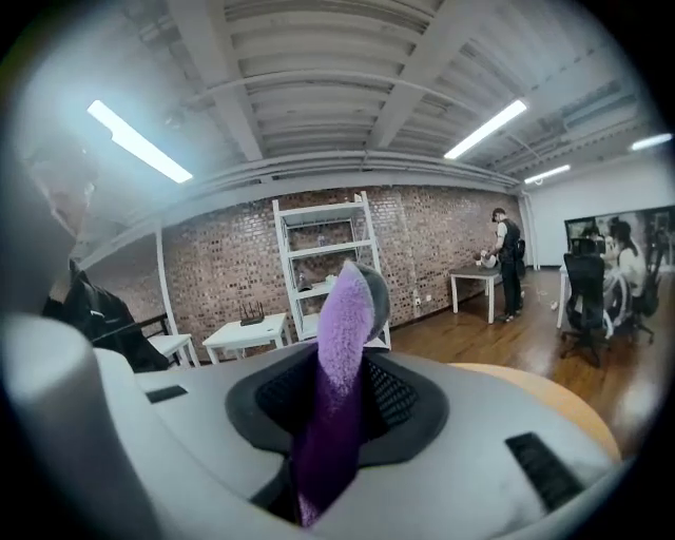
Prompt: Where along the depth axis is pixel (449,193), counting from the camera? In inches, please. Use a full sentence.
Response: Pixel (449,193) lies at roughly 99.6 in from the camera.

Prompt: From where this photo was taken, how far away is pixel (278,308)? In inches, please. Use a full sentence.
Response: The distance from the camera to pixel (278,308) is 83.2 in.

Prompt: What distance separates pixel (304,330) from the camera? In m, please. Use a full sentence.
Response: In this image, the depth of pixel (304,330) is roughly 1.619 m.

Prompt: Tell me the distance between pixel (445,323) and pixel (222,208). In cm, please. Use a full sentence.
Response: The real-world distance between pixel (445,323) and pixel (222,208) is approximately 378.9 cm.

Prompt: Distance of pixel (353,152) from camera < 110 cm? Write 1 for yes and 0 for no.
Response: 0

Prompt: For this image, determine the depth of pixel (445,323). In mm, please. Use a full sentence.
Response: From the viewpoint of this photo, pixel (445,323) is 2097 mm away.

